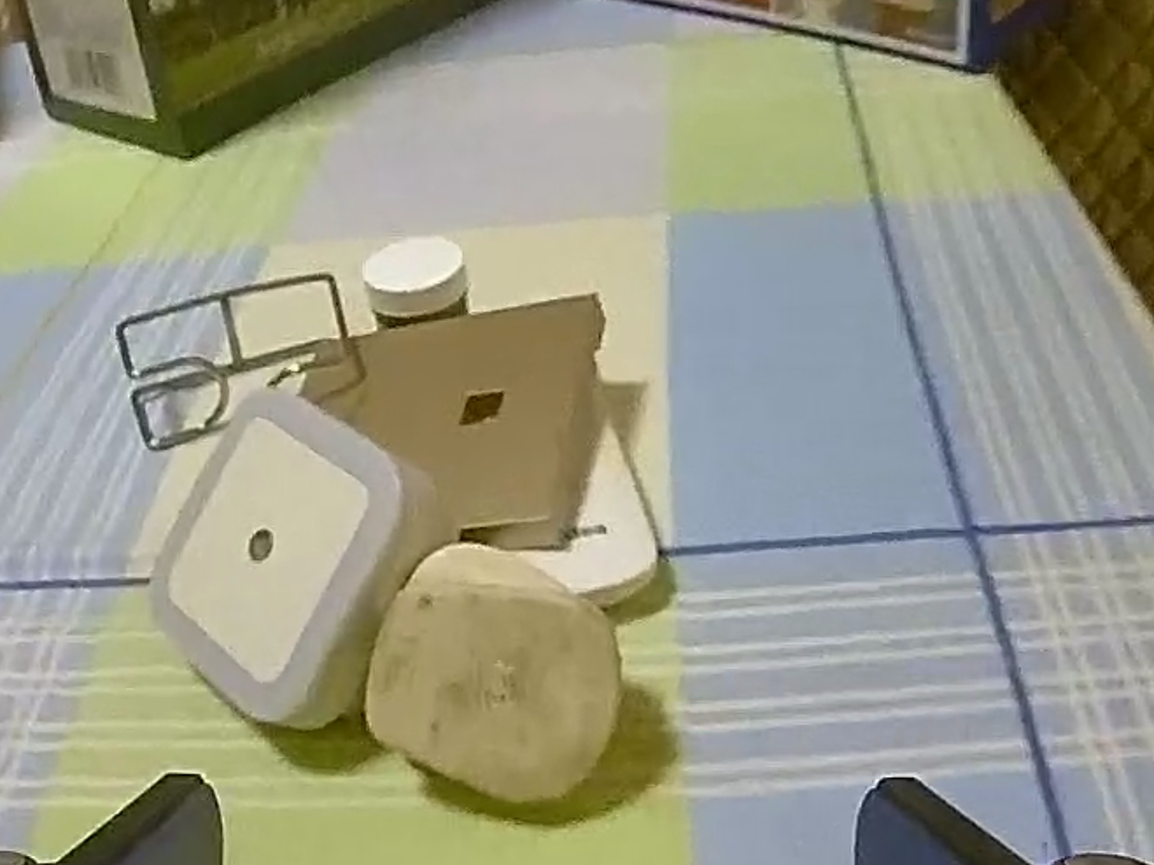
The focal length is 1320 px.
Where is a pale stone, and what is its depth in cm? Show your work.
Location: (496, 675)
Edges: (382, 621), (619, 720)
Span in the image = √((619 − 382)² + (720 − 621)²) = 257 px
True span ≈ 5.2 cm
Depth = focal length × true span / span in the image = 1320 × 5.2 / 257 = 26.7 cm
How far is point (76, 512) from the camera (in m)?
0.36
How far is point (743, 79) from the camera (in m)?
0.55
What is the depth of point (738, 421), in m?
0.37
